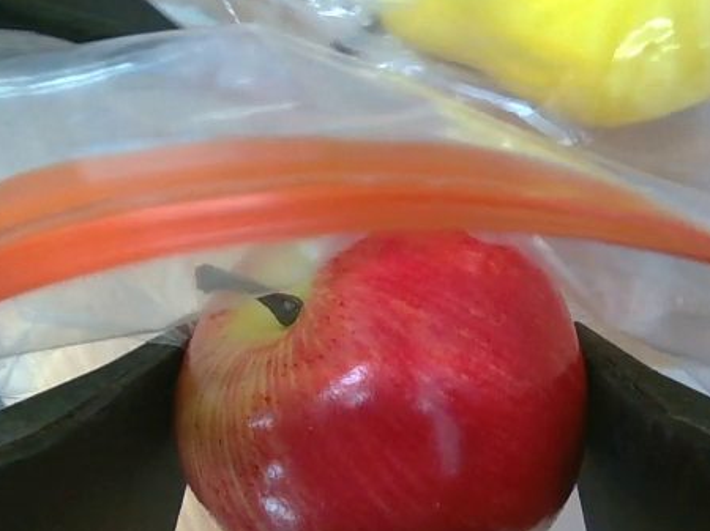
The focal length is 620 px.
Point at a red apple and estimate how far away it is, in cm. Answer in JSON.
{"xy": [384, 445], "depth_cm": 9.6}
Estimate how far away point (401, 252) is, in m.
0.12
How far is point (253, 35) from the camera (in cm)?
18.3
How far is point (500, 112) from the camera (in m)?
0.17
